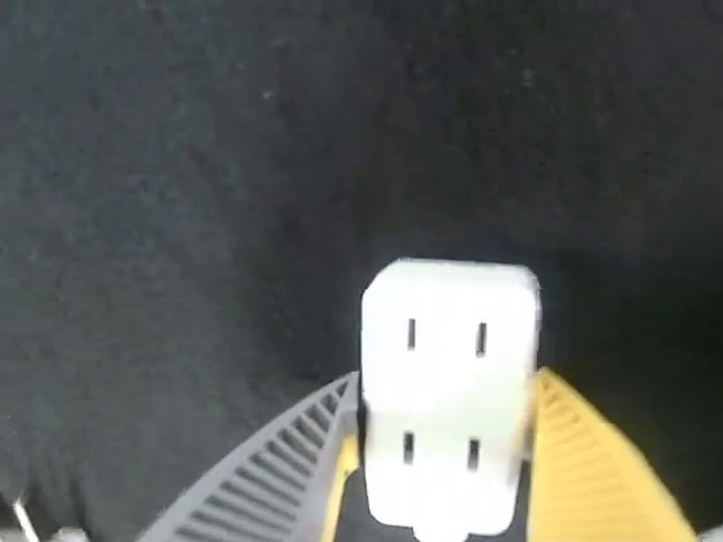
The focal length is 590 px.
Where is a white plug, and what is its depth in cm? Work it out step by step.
Location: (448, 328)
Endpoints: (364, 399), (529, 409)
Apparent size = sqrt((529 - 364)^2 + (409 - 399)^2) = 165 px
True size ≈ 3.1 cm
Depth = focal length * true size / apparent size = 590 * 3.1 / 165 = 11.1 cm
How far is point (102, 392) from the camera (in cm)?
14.5
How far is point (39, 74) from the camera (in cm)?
13.4
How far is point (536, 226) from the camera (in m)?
0.116
